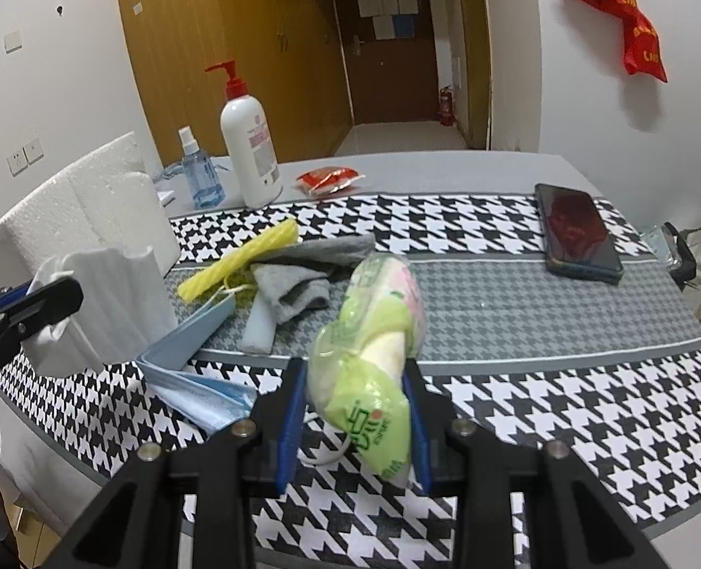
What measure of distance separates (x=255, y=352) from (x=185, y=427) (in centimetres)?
7.5

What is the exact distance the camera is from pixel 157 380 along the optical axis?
174 millimetres

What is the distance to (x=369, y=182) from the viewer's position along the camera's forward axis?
1.334ft

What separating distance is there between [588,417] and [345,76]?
3913mm

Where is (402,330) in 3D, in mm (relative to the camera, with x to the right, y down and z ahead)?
(18, 16, 110)

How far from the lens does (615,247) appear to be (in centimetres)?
24.5

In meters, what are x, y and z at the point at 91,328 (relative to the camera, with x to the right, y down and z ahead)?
(-0.159, 0.027, 0.149)

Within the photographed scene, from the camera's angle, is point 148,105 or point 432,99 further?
point 432,99

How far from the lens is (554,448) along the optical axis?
0.212ft

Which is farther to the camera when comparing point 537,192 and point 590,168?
point 590,168

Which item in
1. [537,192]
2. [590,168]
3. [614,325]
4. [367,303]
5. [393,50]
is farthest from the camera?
[393,50]

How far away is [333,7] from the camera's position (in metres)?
2.537

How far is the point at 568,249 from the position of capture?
235 millimetres

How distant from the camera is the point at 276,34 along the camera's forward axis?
1.470 meters

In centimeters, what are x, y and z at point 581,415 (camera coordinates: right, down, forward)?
(13.6, 7.7, 14.3)

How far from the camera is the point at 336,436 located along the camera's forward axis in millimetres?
166

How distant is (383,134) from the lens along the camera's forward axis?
310.8 cm

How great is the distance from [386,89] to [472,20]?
1.576 m

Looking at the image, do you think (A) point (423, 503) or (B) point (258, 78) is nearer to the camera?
(A) point (423, 503)

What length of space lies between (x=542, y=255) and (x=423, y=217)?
0.128m

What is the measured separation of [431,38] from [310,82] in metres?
1.758

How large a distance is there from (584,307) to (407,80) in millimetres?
3743

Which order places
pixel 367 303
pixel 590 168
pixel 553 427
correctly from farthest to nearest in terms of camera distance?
pixel 590 168 → pixel 553 427 → pixel 367 303
